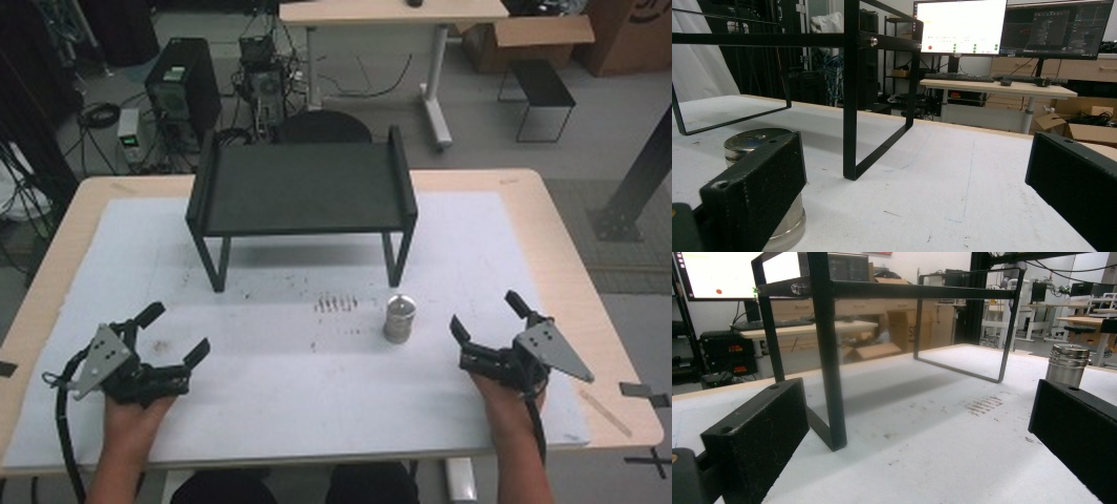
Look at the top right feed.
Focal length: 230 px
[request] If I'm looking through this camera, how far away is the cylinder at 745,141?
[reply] 0.14 m from the camera.
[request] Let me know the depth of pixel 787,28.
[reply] About 2.21 m from the camera.
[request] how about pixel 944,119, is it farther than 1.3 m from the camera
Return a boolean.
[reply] True
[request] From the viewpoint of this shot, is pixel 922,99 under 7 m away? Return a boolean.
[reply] True
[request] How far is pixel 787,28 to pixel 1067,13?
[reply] I'd say 2.25 m.
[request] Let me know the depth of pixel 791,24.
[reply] I'd say 2.24 m.
